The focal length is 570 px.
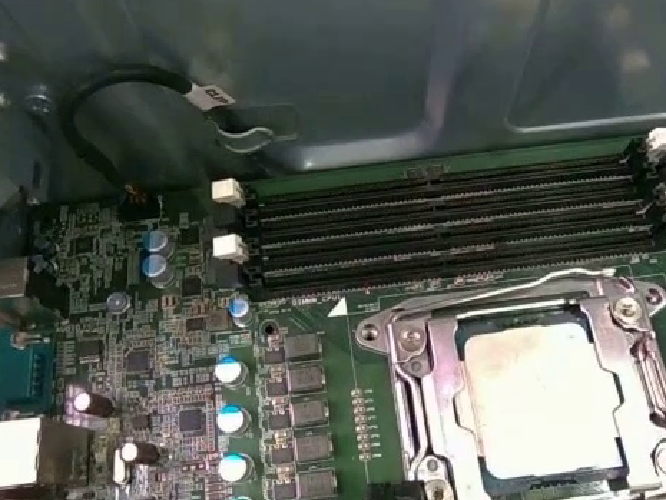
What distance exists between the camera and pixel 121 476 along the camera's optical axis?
0.551 ft

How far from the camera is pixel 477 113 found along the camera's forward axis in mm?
193

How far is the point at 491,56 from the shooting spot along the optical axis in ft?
0.555

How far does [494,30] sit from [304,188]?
0.083 m

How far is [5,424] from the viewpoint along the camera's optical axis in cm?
15.0

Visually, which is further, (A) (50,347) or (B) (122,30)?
(A) (50,347)

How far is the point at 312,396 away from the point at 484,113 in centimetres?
11.0

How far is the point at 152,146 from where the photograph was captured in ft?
0.621

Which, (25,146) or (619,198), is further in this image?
(619,198)

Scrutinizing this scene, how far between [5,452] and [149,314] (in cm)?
5.9

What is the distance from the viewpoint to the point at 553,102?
19.1 centimetres

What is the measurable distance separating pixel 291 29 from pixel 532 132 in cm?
9.7

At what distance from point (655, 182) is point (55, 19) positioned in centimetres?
18.5

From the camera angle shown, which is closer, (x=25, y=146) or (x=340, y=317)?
(x=25, y=146)

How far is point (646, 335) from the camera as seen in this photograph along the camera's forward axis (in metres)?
0.172

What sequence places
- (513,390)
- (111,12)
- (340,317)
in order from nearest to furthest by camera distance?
(111,12) < (513,390) < (340,317)

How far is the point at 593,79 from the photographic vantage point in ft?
0.596

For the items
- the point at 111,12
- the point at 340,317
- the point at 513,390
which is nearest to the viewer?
the point at 111,12

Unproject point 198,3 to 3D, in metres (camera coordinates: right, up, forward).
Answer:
(-0.033, 0.061, 0.145)

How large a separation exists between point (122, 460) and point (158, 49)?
119mm

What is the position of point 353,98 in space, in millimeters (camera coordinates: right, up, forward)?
(6, 48, 182)

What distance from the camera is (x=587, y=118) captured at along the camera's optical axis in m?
0.201

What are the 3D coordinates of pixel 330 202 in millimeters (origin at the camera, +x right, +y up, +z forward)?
(-1, 16, 200)
